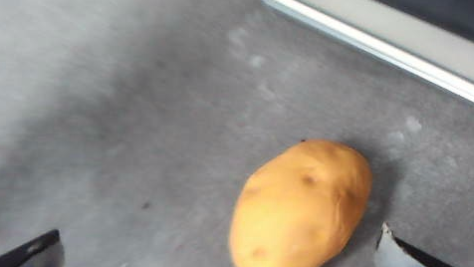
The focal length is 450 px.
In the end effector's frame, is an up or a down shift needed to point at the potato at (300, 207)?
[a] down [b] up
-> [a]
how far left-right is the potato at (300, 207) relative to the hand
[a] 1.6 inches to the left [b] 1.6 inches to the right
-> [b]
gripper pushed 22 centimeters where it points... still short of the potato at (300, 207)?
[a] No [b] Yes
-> [a]
